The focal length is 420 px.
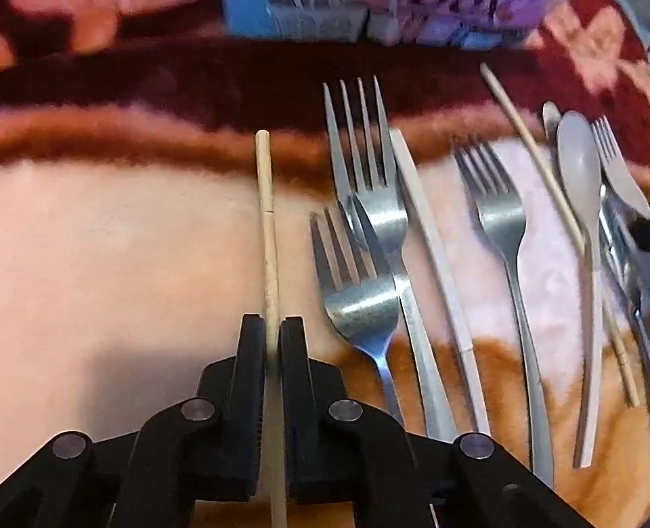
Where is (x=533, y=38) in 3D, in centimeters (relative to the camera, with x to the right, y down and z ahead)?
(15.5, -15.3, 24.0)

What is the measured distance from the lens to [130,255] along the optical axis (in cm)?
13.1

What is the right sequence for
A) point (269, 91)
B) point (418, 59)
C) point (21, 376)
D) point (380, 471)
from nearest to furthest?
point (380, 471), point (21, 376), point (269, 91), point (418, 59)

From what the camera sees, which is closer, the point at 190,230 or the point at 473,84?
the point at 190,230

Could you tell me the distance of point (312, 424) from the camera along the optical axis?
8.2 centimetres

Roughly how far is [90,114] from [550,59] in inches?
10.06

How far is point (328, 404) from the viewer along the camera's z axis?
0.286 ft

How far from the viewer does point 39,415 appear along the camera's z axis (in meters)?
0.110

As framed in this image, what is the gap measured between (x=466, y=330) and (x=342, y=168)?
7.5 cm

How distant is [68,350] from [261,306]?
0.068m

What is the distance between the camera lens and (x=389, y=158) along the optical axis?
156 millimetres

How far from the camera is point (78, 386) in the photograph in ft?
0.382

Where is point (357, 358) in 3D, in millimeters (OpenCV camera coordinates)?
(11, 32, 140)

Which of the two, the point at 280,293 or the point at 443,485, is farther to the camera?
the point at 280,293

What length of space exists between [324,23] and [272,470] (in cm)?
17.8

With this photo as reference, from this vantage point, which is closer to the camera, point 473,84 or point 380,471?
point 380,471

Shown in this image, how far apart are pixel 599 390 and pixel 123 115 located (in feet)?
0.786

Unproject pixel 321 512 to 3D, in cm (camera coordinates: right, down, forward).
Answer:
(0.1, 8.4, 12.4)

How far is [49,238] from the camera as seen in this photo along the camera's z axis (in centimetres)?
12.5

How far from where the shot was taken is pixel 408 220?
155 millimetres

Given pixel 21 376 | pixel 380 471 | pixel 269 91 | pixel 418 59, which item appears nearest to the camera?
pixel 380 471

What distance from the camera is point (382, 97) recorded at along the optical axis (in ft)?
0.556

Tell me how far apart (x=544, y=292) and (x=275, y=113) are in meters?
0.137
